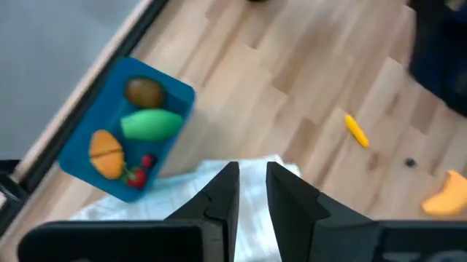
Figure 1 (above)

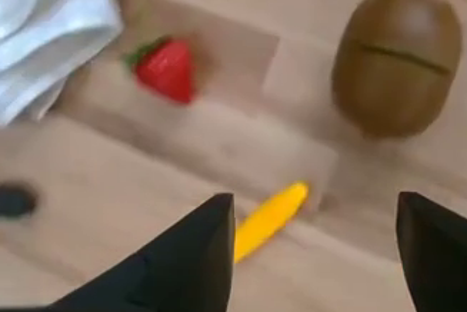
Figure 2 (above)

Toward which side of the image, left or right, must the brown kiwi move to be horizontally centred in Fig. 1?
right
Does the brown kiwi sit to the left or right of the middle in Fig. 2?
right
